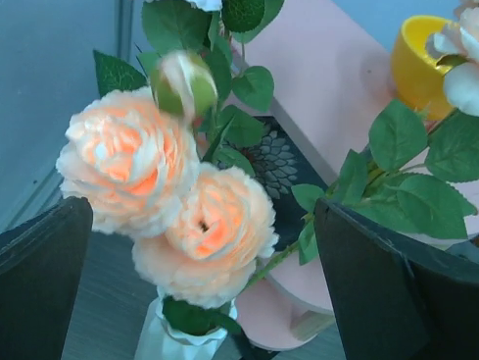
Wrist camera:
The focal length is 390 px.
Query: How much distance separates the camera from the pink tiered stand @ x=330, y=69? A rough figure will do.
Result: Looking through the camera, the pink tiered stand is about 0.37 m away.
Query: gripper to the pink tiered stand: go left or go right?
Result: Relative to the end effector, the pink tiered stand falls on the right.
